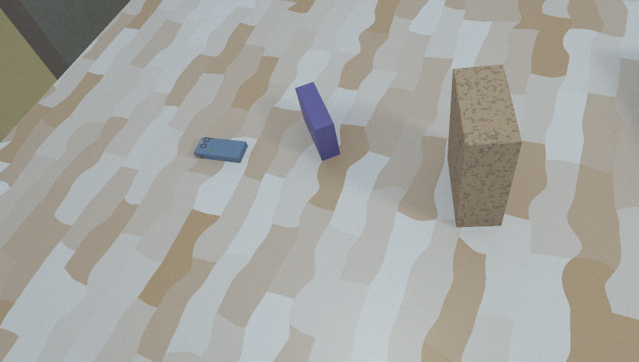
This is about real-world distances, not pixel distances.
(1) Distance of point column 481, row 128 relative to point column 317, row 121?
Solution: 0.162 m
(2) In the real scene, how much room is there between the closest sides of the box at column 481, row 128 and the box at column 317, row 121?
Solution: 0.101 m
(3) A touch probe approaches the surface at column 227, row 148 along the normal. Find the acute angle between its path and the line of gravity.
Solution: 0 deg
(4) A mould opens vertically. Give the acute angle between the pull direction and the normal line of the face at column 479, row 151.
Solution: 90 deg
